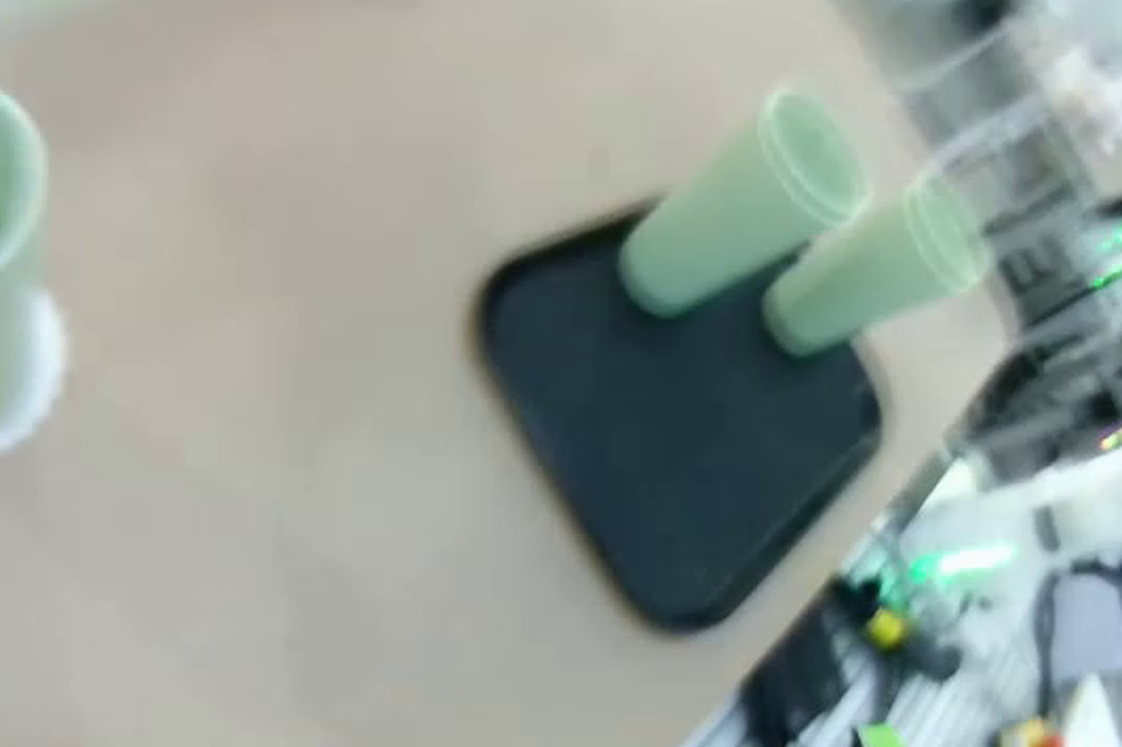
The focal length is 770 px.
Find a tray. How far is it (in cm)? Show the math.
Position in the image: (694, 427)
Edges: (585, 230), (787, 551)
Span in pixels = sqrt((787 - 585)^2 + (551 - 230)^2) = 379 px
True span: about 26.1 cm
Depth = focal length * true span / span in pixels = 770 * 26.1 / 379 = 53.0 cm
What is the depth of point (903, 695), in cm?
82.0
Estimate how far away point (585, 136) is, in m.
0.530
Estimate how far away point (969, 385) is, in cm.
77.0
